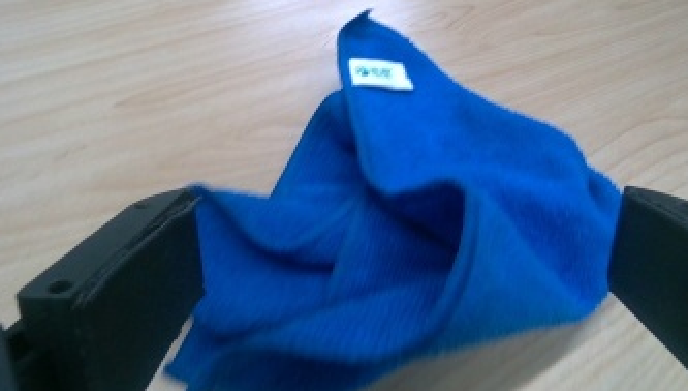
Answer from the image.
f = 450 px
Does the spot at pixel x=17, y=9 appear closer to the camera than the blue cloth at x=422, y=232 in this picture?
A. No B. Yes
A. No
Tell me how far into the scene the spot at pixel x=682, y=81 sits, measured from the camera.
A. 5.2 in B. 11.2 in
B. 11.2 in
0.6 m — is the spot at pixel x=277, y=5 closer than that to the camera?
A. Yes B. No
A. Yes
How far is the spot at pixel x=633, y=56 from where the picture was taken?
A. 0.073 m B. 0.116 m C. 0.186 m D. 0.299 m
D. 0.299 m
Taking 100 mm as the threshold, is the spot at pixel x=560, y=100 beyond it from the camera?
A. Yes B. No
A. Yes
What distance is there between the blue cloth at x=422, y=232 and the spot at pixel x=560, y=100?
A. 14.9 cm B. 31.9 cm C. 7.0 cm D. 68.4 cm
A. 14.9 cm
